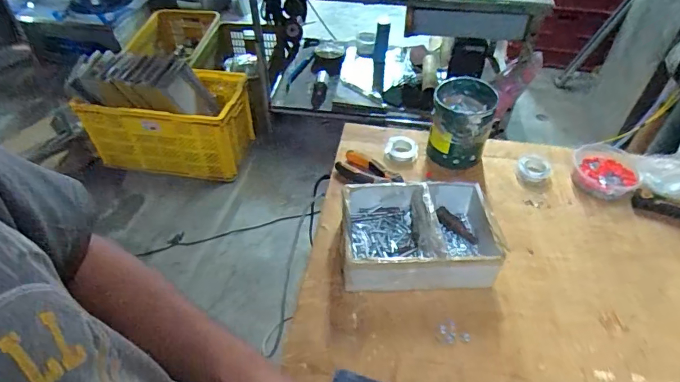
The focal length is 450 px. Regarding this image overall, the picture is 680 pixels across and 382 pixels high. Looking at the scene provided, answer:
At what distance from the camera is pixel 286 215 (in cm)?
177.1

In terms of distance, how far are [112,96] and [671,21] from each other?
223.3 centimetres

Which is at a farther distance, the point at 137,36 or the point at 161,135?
the point at 137,36

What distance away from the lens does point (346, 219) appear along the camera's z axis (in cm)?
66.9

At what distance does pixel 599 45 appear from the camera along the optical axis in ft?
7.384

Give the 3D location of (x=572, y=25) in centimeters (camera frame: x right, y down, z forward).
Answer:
(123.8, -88.2, 237.4)

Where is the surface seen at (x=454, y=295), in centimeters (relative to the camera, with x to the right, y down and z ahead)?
(16.7, 15.1, 64.6)

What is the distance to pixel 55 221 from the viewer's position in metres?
0.361

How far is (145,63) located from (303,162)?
0.732 metres

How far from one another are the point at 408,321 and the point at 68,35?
2.470m

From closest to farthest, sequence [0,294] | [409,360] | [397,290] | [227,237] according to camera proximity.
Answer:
[0,294] < [409,360] < [397,290] < [227,237]

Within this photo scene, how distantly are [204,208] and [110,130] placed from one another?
492 mm

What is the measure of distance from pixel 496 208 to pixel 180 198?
61.46 inches

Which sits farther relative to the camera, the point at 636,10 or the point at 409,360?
the point at 636,10

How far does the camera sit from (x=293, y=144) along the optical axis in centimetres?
198.7

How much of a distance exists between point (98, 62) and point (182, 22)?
685 millimetres

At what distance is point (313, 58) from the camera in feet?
6.805

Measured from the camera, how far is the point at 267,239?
169.0cm

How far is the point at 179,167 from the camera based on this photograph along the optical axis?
190.8cm

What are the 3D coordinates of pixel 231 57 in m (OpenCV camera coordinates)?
(-0.544, -0.670, 2.229)

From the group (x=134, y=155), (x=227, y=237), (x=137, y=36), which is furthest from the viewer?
(x=137, y=36)

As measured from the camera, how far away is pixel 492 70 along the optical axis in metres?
2.047

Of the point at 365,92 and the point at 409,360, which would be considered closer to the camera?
the point at 409,360
